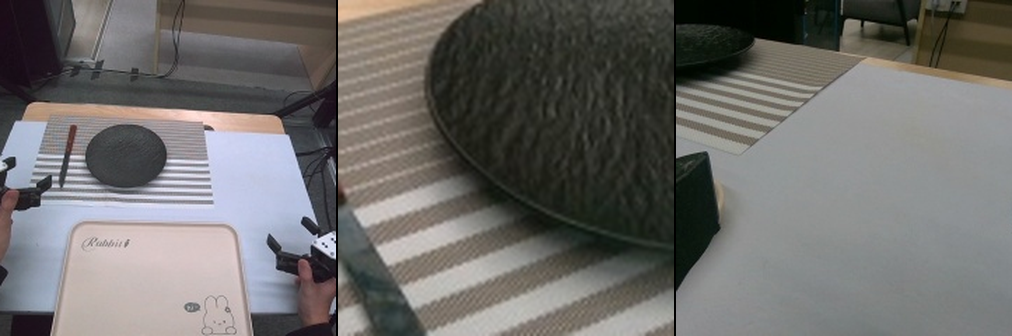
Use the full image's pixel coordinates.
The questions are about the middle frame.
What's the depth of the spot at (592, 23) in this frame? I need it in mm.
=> About 378 mm.
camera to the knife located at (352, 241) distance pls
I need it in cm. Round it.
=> The depth is 26 cm.
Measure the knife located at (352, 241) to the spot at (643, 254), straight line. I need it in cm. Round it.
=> Roughly 11 cm in a straight line.
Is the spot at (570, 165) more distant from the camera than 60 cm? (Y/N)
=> N.
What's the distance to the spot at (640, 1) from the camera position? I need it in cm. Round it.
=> I'd say 39 cm.
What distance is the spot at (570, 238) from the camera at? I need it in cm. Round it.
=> 28 cm or so.
